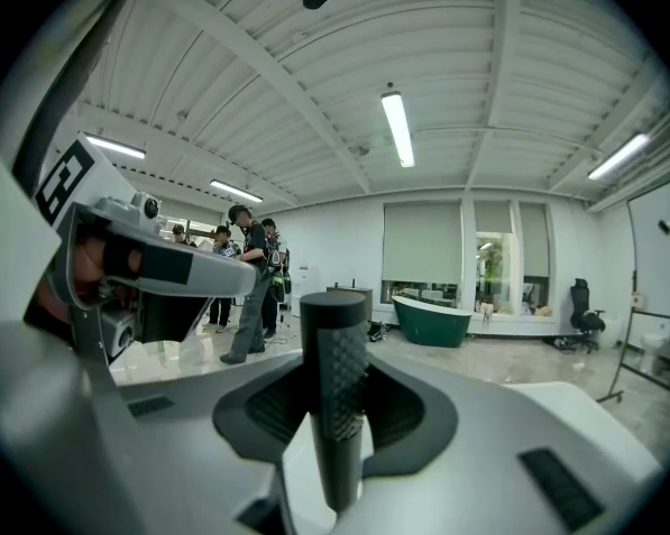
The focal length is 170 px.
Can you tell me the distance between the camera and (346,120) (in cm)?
171.5

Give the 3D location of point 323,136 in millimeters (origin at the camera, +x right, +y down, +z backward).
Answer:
(-148, -1653, -1826)

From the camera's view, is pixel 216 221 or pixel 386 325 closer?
pixel 386 325

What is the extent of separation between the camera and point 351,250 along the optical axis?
3.591 metres

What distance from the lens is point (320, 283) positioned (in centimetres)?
387.2

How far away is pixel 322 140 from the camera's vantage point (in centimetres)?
209.5

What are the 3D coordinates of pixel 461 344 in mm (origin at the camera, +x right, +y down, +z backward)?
(1994, 1223, -2156)

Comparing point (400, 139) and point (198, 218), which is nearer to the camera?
point (400, 139)

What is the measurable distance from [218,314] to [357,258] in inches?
114.05

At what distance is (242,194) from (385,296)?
3.576 metres

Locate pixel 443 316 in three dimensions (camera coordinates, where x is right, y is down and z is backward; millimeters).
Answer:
(1536, 699, -2099)

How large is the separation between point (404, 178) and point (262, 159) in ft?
8.597

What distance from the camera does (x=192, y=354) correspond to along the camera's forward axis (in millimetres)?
1487

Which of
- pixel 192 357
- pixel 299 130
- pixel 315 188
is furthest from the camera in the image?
pixel 315 188

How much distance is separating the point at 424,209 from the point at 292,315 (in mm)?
3551

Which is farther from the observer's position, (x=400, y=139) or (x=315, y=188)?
(x=315, y=188)

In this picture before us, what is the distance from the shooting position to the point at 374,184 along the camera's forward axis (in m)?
3.170

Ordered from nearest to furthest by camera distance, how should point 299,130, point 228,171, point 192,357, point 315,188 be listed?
point 192,357
point 299,130
point 228,171
point 315,188

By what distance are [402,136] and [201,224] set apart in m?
4.948

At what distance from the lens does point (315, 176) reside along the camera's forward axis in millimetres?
3099

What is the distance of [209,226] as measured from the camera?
4.052 metres

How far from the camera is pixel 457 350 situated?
1.996 meters

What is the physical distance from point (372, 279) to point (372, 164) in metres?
2.163
